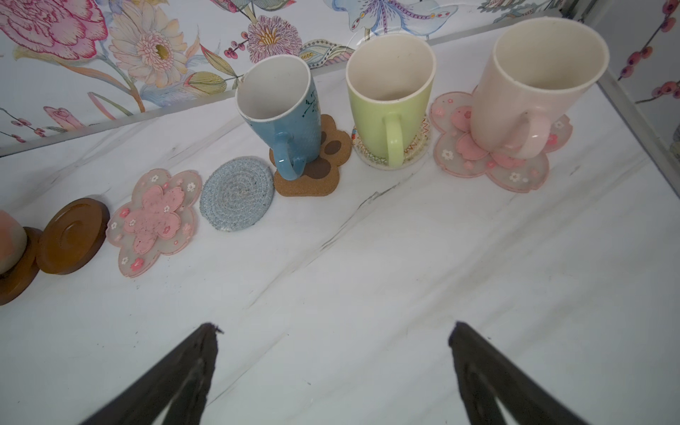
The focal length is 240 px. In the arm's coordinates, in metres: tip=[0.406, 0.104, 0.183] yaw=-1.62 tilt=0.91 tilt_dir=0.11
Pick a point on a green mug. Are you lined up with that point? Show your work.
Green mug: at (393, 64)
Where the gripper would land, going straight down: (361, 324)
Gap right in the image ≈ 0.053 m
Gap up in the image ≈ 0.236 m
Image right, in the arm's axes = (cos(yaw), sin(yaw)) = (cos(-1.62), sin(-1.62)) = (-0.049, -0.999)
Image up, in the arm's axes = (-sin(yaw), cos(yaw)) = (0.999, -0.049)
Move = gap right × image right + gap up × image up = 0.053 × (-0.049, -0.999) + 0.236 × (0.999, -0.049) = (0.233, -0.065) m
Goal = tip + move = (0.406, 0.104) + (0.233, -0.065) = (0.639, 0.039) m
Distance to move = √(0.233² + (-0.065)²) = 0.242 m
Lined up (within 0.02 m)? 0.242 ≥ 0.02, so no
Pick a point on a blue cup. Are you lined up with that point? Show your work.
Blue cup: at (277, 102)
Where the gripper would land, going straight down: (361, 324)
Gap right in the image ≈ -0.080 m
Gap up in the image ≈ 0.223 m
Image right, in the arm's axes = (cos(yaw), sin(yaw)) = (cos(-1.62), sin(-1.62)) = (-0.049, -0.999)
Image up, in the arm's axes = (-sin(yaw), cos(yaw)) = (0.999, -0.049)
Move = gap right × image right + gap up × image up = -0.080 × (-0.049, -0.999) + 0.223 × (0.999, -0.049) = (0.227, 0.069) m
Goal = tip + move = (0.406, 0.104) + (0.227, 0.069) = (0.633, 0.173) m
Distance to move = √(0.227² + 0.069²) = 0.237 m
Lined up (within 0.02 m)? 0.237 ≥ 0.02, so no
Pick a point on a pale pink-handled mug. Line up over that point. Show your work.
Pale pink-handled mug: at (549, 59)
Where the gripper would land, going straight down: (361, 324)
Gap right in the image ≈ 0.198 m
Gap up in the image ≈ 0.216 m
Image right, in the arm's axes = (cos(yaw), sin(yaw)) = (cos(-1.62), sin(-1.62)) = (-0.049, -0.999)
Image up, in the arm's axes = (-sin(yaw), cos(yaw)) = (0.999, -0.049)
Move = gap right × image right + gap up × image up = 0.198 × (-0.049, -0.999) + 0.216 × (0.999, -0.049) = (0.206, -0.208) m
Goal = tip + move = (0.406, 0.104) + (0.206, -0.208) = (0.612, -0.104) m
Distance to move = √(0.206² + (-0.208)²) = 0.293 m
Lined up before moving (within 0.02 m)? 0.293 ≥ 0.02, so no
